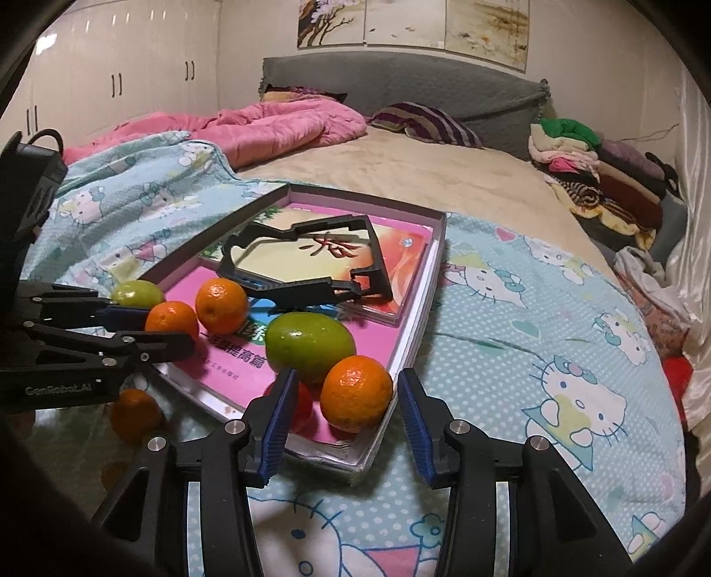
Which of these two is further from the camera: the pink quilt at pixel column 276, row 129, the Hello Kitty bedspread at pixel column 533, row 320?
A) the pink quilt
B) the Hello Kitty bedspread
-> A) the pink quilt
Taking depth into account, what's the distance between the Hello Kitty bedspread at pixel column 533, row 320 and the pink quilt at pixel column 276, row 129?
A) 667 centimetres
B) 325 centimetres
C) 77 centimetres
D) 159 centimetres
-> C) 77 centimetres
Is it the case that the orange at pixel column 357, row 393 is closer to the camera than the green fruit at pixel column 310, row 340?
A) Yes
B) No
-> A) Yes
Is the camera closer to the surface at column 245, row 301 than to the surface at column 315, row 175?
A) Yes
B) No
-> A) Yes
How far is the surface at column 279, row 256 from me, looking through this camera?
A) 25 centimetres
B) 7 centimetres
C) 13 centimetres
-> A) 25 centimetres
